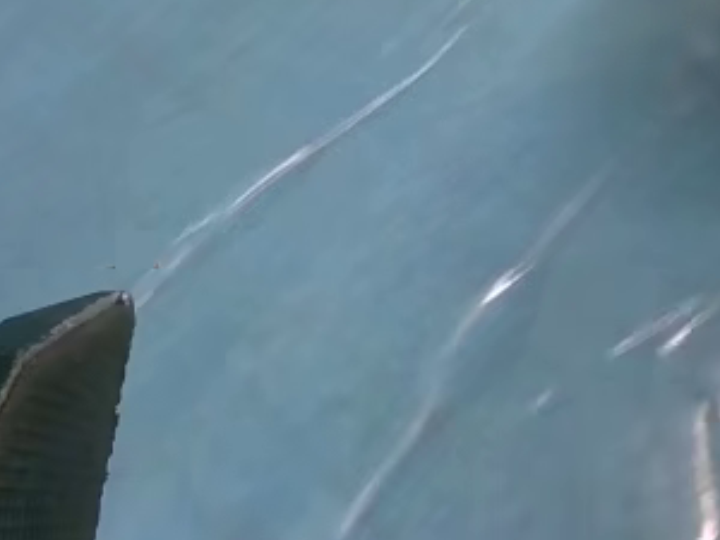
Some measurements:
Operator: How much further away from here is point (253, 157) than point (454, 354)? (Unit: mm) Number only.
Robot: 32
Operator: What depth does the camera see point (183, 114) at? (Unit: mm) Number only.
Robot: 251
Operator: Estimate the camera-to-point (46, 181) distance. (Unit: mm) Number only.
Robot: 245
